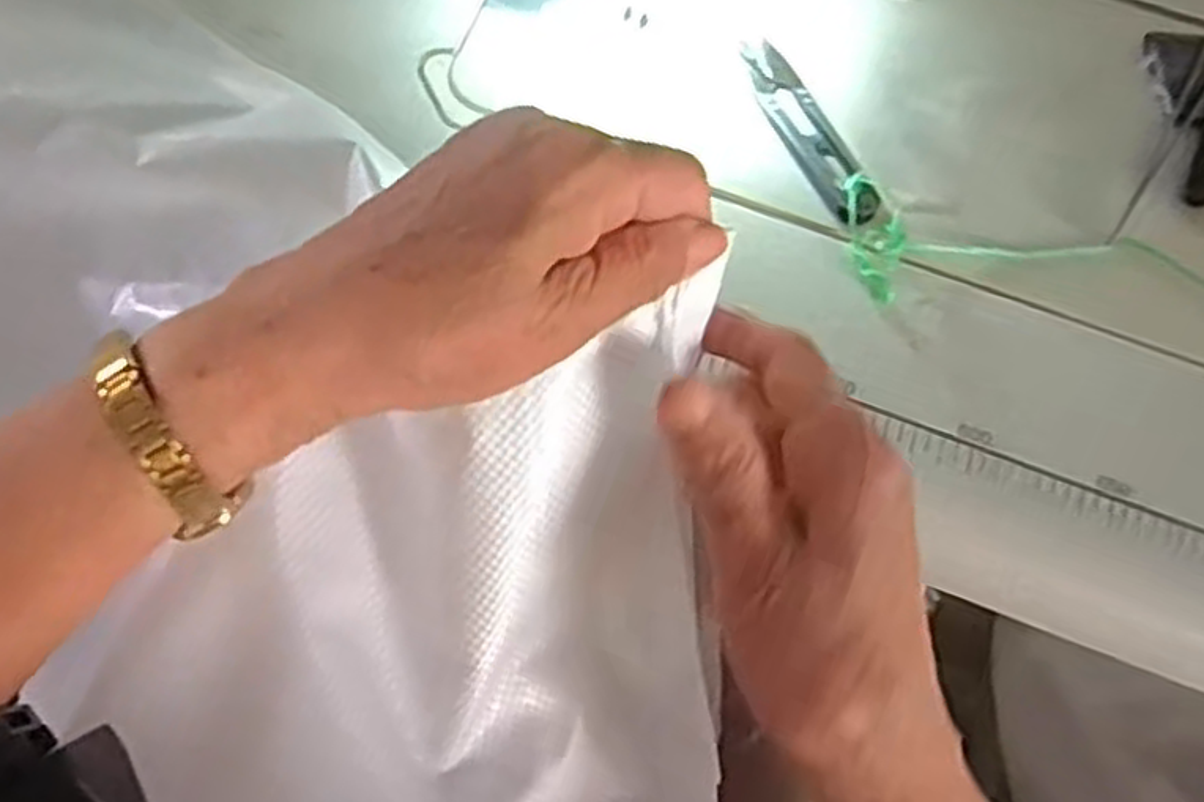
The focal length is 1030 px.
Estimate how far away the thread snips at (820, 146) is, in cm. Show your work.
Edges: (743, 42), (870, 225)
Physical span ≈ 9.0 cm
Span in pixels = √((870 - 743)² + (225 - 42)²) = 223 px
Depth = focal length · physical span / span in pixels = 1030 · 9.0 / 223 = 41.6 cm
